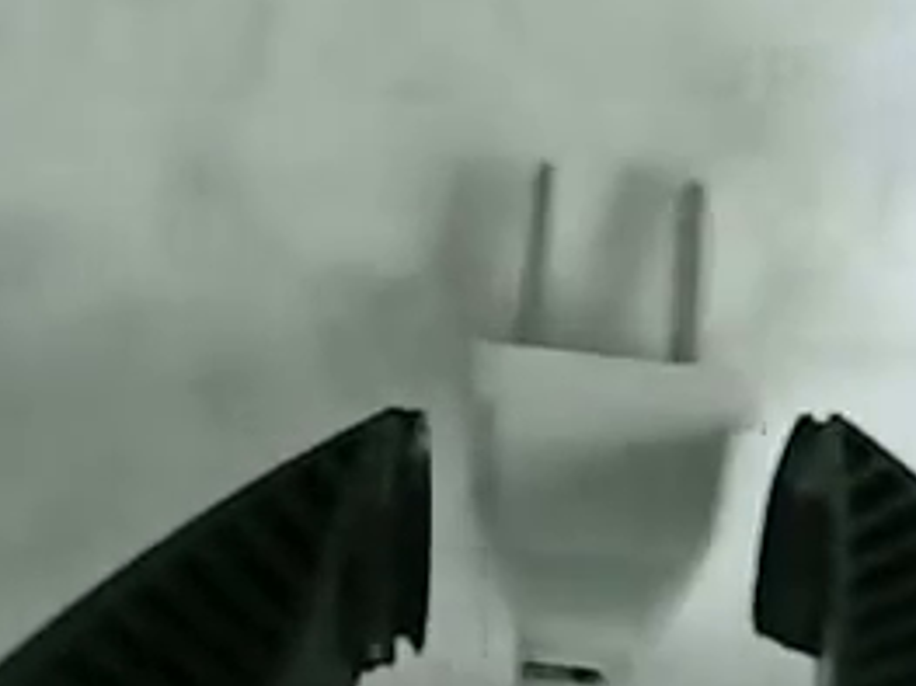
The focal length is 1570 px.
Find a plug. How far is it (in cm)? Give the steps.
Position in the image: (600, 450)
Edge pixels: (480, 513), (708, 540)
Span in pixels = √((708 - 480)² + (540 - 513)²) = 230 px
True span ≈ 2.1 cm
Depth = focal length × true span / span in pixels = 1570 × 2.1 / 230 = 14.3 cm
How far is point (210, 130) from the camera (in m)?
0.147
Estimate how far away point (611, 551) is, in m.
0.141
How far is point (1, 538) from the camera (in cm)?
15.0
